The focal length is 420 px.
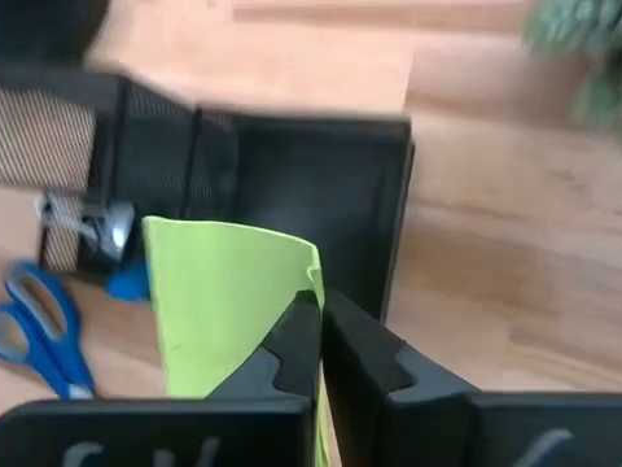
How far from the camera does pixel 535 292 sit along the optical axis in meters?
0.213

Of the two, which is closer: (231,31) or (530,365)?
(530,365)

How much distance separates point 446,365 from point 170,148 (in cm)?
17.5

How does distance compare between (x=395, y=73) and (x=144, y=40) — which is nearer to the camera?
(x=395, y=73)

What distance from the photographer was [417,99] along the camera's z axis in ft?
0.749

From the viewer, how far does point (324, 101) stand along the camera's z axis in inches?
9.56

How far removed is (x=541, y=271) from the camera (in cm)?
21.3

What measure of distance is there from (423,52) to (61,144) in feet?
0.633

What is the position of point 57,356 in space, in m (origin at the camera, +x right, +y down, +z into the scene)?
(-0.170, 0.082, 0.269)

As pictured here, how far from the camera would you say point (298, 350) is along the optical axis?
0.072 metres

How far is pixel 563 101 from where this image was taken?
213 mm

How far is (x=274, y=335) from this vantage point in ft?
0.258

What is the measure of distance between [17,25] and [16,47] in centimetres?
1.5

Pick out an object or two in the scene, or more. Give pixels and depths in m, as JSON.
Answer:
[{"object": "organizer", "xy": [288, 169], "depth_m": 0.244}]

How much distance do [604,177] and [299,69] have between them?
16.5cm

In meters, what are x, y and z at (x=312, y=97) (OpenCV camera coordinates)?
(0.001, -0.078, 0.245)

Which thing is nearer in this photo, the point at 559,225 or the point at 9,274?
the point at 559,225

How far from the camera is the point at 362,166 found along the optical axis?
0.235 m
